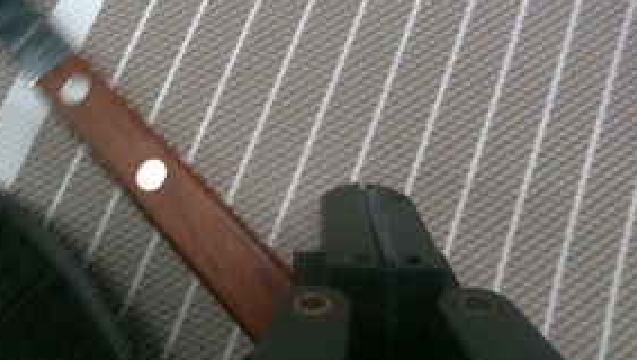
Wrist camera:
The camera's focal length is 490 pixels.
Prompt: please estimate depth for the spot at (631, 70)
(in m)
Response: 0.121m

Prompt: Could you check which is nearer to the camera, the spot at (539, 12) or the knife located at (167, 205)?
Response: The knife located at (167, 205)

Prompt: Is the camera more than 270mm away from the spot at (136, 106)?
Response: No

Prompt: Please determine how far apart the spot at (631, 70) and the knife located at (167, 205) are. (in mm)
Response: 114mm

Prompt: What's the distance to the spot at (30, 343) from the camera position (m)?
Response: 0.090m

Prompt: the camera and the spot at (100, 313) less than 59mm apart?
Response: No

